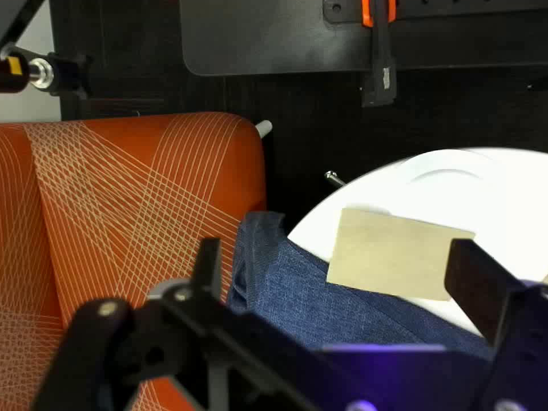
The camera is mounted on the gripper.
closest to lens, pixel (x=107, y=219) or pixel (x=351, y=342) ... Pixel (x=351, y=342).
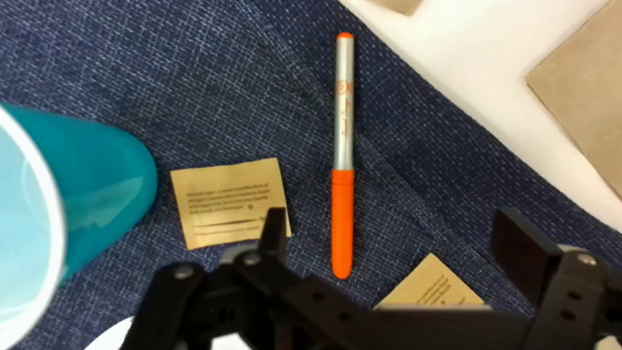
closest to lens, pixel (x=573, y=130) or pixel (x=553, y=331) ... Pixel (x=553, y=331).
